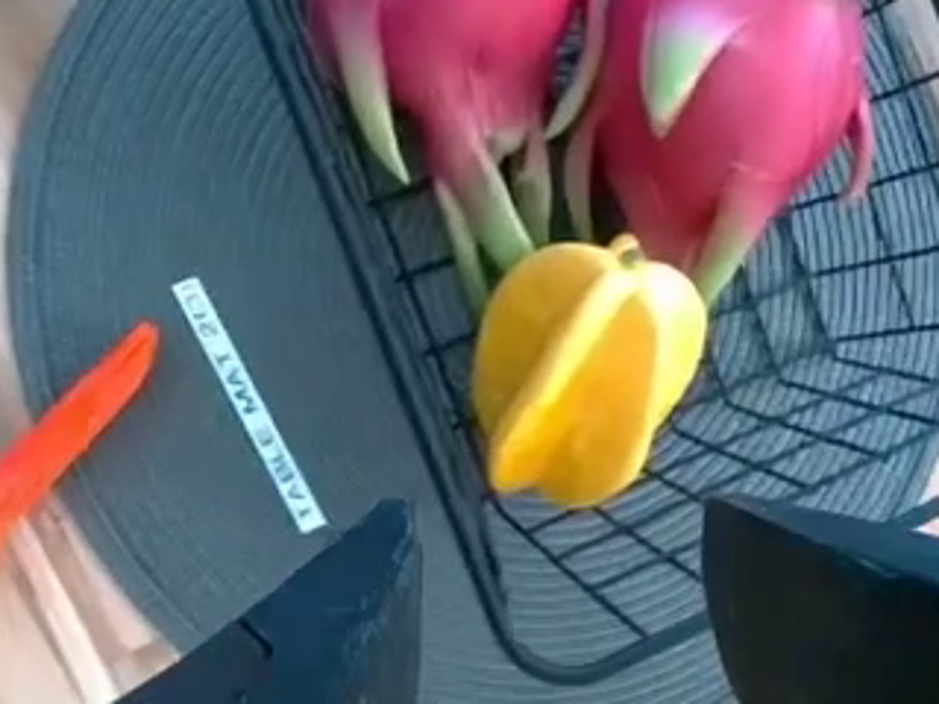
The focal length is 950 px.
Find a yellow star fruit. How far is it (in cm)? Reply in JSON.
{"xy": [585, 371], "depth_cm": 28.8}
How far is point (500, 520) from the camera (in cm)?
35.9
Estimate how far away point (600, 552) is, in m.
0.369
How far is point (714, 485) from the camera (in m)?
0.378
